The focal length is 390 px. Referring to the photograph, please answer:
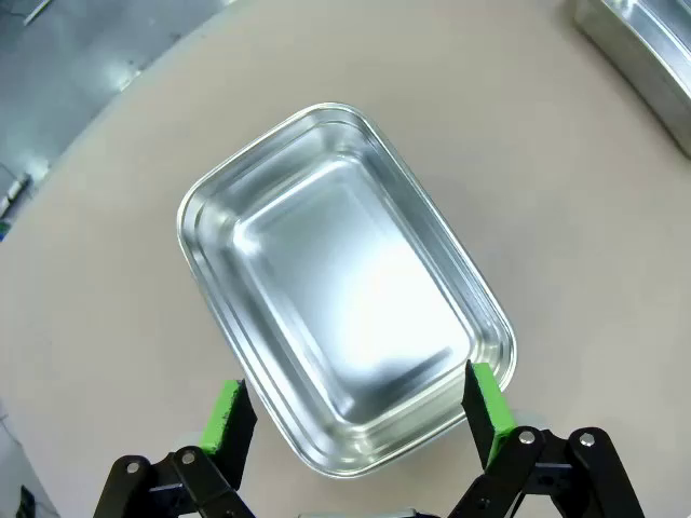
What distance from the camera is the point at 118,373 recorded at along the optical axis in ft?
0.871

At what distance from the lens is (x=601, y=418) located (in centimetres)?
21.5

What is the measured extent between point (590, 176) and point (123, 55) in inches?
75.44

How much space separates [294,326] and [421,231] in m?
0.101

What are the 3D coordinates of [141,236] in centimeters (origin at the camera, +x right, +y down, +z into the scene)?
(-15.9, -2.2, 27.7)

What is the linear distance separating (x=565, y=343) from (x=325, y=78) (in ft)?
0.837

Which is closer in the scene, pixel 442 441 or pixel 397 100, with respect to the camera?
pixel 442 441

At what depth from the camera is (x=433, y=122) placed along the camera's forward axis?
0.258m

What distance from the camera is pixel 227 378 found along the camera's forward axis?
254mm

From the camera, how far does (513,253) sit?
239 millimetres

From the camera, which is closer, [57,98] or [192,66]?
[192,66]

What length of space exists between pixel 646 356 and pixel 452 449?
0.155 m

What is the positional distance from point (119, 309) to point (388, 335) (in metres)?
0.207

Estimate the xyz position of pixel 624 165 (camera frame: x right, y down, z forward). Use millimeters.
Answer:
(208, -74, 234)

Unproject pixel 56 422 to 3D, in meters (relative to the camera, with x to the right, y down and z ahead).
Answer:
(-0.267, 0.146, 0.269)

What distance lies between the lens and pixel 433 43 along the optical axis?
266 millimetres

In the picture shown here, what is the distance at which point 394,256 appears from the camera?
24.9 centimetres

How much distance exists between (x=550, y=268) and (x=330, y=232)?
148 mm

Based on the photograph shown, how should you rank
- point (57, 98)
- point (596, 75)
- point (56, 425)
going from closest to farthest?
point (596, 75)
point (56, 425)
point (57, 98)

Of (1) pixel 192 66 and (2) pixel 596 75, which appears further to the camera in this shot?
(1) pixel 192 66

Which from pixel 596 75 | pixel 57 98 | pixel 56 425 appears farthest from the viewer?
pixel 57 98

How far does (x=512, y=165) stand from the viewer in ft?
0.808

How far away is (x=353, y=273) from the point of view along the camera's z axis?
0.251 metres
